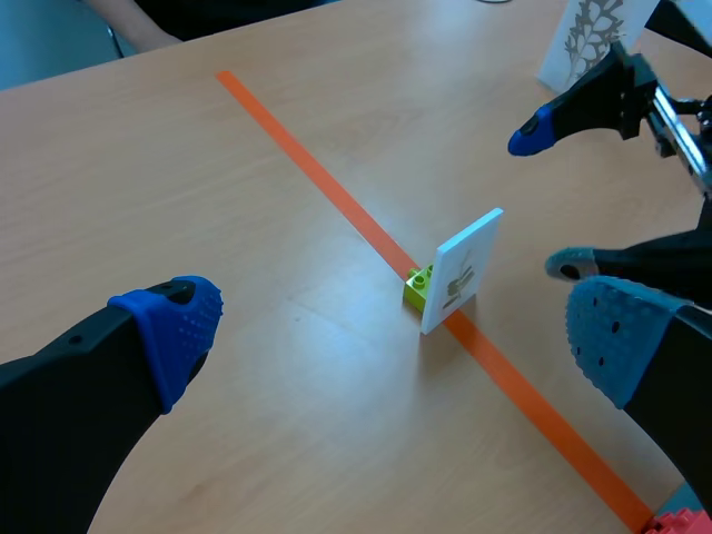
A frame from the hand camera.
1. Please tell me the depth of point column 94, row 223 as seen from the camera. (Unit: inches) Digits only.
14.9
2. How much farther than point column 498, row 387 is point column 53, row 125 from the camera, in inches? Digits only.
5.7
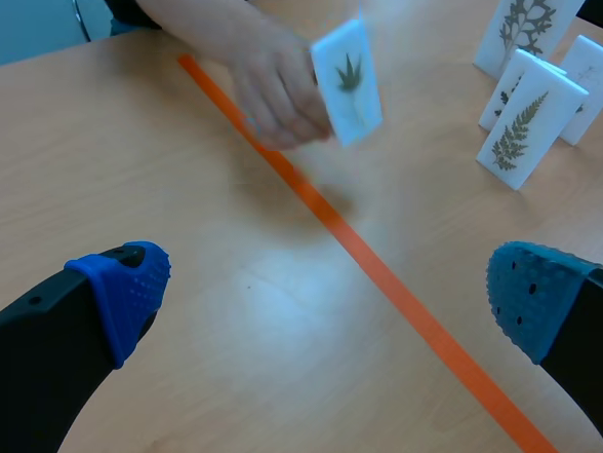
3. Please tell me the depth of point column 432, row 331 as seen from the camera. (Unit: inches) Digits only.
12.2
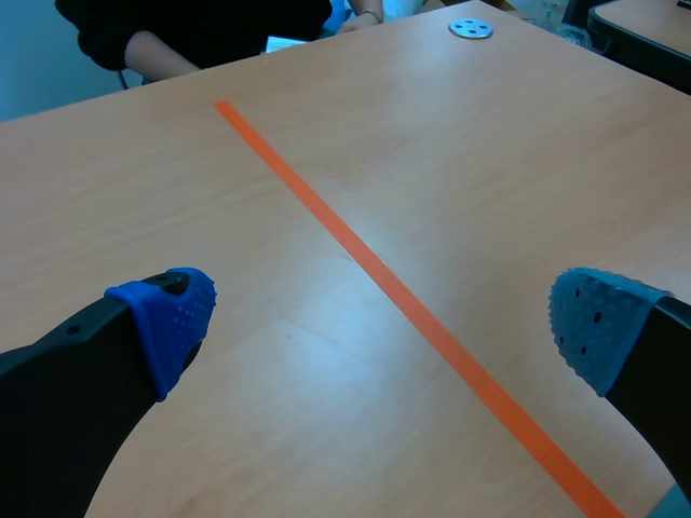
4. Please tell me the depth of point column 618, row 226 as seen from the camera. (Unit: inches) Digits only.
17.1
